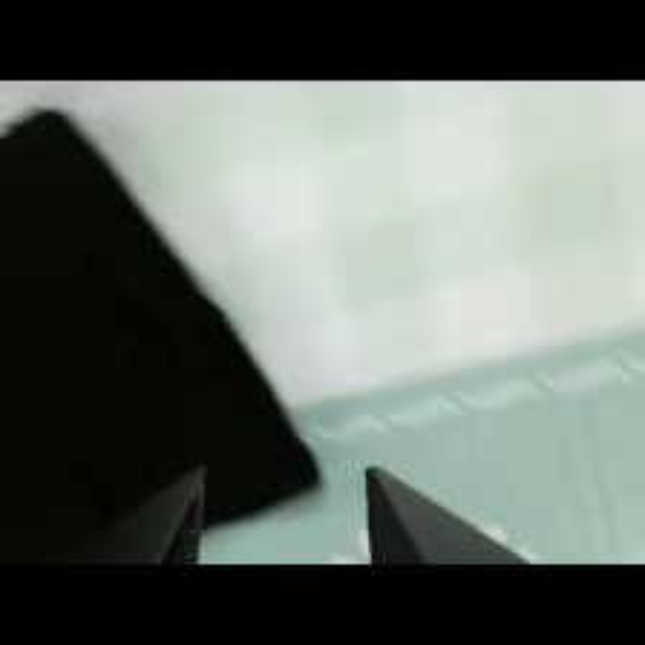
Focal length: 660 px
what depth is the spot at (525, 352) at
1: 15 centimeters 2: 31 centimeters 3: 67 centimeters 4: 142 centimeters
2: 31 centimeters
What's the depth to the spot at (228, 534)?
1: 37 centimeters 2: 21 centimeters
1: 37 centimeters
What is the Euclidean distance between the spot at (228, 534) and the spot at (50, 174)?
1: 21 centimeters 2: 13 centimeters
1: 21 centimeters
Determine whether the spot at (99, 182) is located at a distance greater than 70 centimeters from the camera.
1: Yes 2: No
2: No
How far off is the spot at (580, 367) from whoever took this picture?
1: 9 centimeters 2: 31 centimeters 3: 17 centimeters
2: 31 centimeters
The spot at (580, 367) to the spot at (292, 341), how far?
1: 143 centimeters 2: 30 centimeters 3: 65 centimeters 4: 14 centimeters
4: 14 centimeters
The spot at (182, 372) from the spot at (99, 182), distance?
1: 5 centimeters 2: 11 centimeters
2: 11 centimeters
